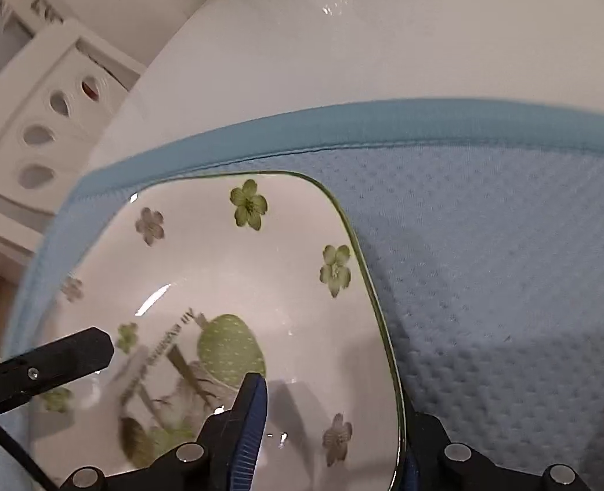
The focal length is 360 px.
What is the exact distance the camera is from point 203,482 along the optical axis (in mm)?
65

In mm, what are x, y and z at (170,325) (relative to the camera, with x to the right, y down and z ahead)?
(-63, 37, 160)

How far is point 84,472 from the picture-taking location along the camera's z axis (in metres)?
0.06

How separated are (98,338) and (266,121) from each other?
6.16 inches

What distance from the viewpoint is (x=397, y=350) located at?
4.75 inches

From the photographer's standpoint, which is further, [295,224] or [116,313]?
[116,313]

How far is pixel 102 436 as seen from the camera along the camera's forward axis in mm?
143

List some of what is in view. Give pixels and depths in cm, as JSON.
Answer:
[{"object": "blue mat", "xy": [545, 259], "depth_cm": 11.4}]

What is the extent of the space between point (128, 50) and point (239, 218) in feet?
2.03

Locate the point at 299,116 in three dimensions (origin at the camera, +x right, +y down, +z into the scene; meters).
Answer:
(-0.002, -0.078, 0.205)

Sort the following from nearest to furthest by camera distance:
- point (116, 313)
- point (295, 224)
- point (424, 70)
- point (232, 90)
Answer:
point (295, 224) → point (116, 313) → point (424, 70) → point (232, 90)

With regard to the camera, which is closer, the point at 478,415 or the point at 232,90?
the point at 478,415

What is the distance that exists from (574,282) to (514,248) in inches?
1.09

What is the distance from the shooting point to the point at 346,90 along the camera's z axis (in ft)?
0.72

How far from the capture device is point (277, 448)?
0.12m

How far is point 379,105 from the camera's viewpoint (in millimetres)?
185

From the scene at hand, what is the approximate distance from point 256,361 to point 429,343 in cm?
6.8

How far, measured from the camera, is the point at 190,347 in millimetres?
152
